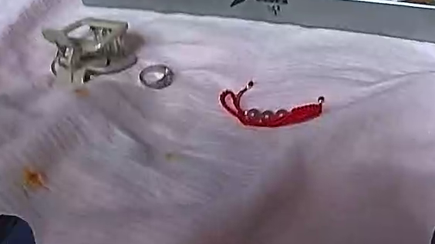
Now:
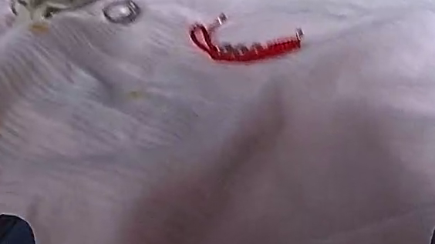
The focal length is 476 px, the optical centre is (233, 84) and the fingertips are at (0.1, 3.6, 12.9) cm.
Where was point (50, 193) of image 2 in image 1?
[94, 242]
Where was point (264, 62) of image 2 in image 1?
[288, 127]
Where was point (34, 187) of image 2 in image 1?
[80, 237]
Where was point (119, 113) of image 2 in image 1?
[156, 172]
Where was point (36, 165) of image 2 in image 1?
[82, 218]
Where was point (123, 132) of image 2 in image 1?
[160, 189]
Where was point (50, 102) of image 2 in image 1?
[92, 161]
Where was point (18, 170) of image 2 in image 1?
[66, 221]
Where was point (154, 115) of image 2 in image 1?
[188, 175]
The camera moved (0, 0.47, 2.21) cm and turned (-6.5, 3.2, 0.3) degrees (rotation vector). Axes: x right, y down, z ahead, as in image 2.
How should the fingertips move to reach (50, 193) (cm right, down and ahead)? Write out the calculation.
Same point in image 1: (94, 242)
Lens distortion: too large to triangulate
Depth by eye ~ 15.8 cm
Right of the camera ~ -6.6 cm
Down from the camera ~ 3.9 cm
Offset = (right, down, depth) - fingertips = (-6.6, 3.9, 15.8) - (0.1, 3.6, 12.9) = (-6.7, 0.3, 2.9) cm
Between the fingers? no
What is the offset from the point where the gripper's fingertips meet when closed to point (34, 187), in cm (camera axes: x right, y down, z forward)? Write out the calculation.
Same point in image 1: (80, 237)
Lens distortion: too large to triangulate
Depth by eye ~ 15.9 cm
Right of the camera ~ -7.2 cm
Down from the camera ~ 3.7 cm
Offset = (right, down, depth) - fingertips = (-7.2, 3.7, 15.9) - (0.1, 3.6, 12.9) = (-7.3, 0.1, 3.0) cm
Between the fingers? no
